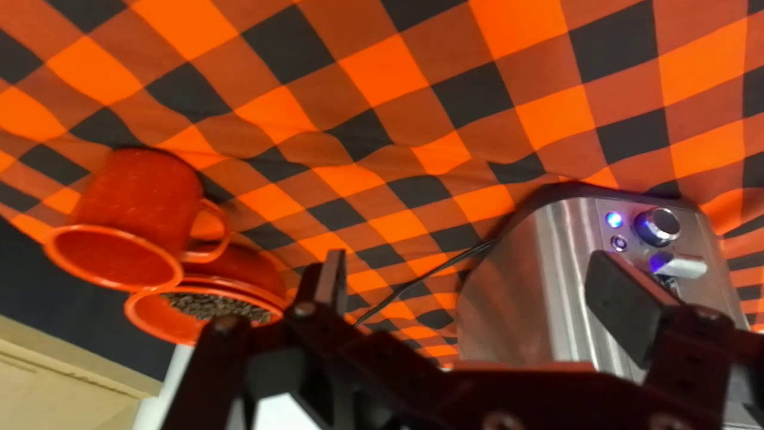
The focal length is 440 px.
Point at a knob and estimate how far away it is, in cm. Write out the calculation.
Position in the image: (656, 223)
Endpoints: (650, 209), (665, 245)
Span in pixels = √((665 - 650)² + (245 - 209)²) = 39 px
Actual span ≈ 2.7 cm
Depth = focal length · actual span / span in pixels = 440 · 2.7 / 39 = 30.5 cm
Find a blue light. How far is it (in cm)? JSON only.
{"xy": [613, 218], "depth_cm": 30.5}
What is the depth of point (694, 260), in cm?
28.0
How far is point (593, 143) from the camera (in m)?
0.296
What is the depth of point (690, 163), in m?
0.305
